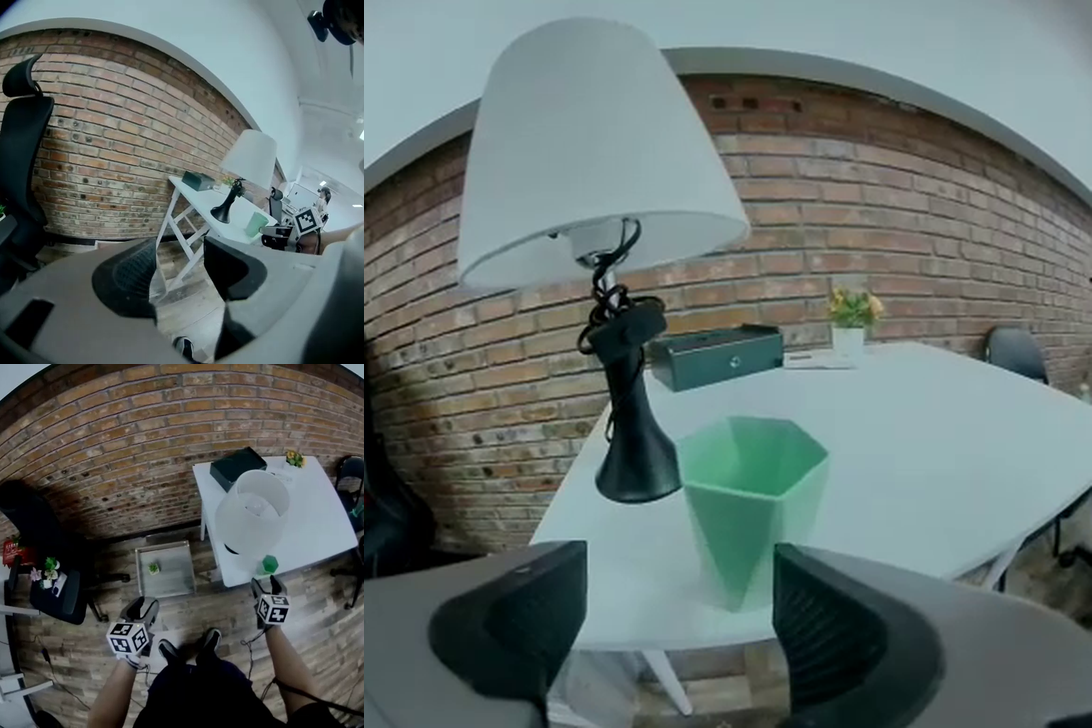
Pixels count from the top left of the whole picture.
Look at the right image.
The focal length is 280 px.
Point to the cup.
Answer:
(751,475)

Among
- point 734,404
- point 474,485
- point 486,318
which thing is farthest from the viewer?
point 474,485

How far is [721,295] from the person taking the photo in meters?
0.68

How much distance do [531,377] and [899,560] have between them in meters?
0.80

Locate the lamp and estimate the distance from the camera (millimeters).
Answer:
(603,175), 111 millimeters

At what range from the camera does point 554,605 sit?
50 mm

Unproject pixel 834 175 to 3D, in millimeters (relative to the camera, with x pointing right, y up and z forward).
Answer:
(276, 477, 666)

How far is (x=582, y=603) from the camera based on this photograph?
6.4cm

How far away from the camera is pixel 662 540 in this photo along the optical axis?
0.18 meters

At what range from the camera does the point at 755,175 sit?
0.64 metres

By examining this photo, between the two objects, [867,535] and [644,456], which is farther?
[644,456]

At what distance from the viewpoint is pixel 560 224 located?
0.342ft

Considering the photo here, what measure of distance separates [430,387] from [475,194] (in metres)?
0.88

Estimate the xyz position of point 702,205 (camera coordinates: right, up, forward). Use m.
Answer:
(-0.010, 0.078, 0.134)

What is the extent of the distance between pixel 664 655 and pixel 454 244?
925 millimetres

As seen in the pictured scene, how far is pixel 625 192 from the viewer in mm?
113

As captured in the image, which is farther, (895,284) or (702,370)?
(895,284)

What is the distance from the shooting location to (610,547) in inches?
6.64
